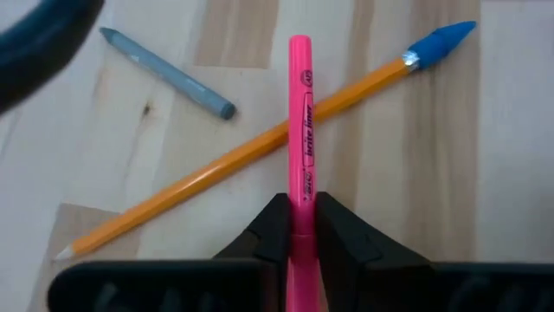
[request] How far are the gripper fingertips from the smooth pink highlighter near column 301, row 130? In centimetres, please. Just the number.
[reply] 3.2
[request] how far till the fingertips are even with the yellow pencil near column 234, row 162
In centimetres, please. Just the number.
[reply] 0.6
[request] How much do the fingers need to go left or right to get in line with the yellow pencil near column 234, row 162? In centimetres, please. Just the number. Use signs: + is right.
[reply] -2.7
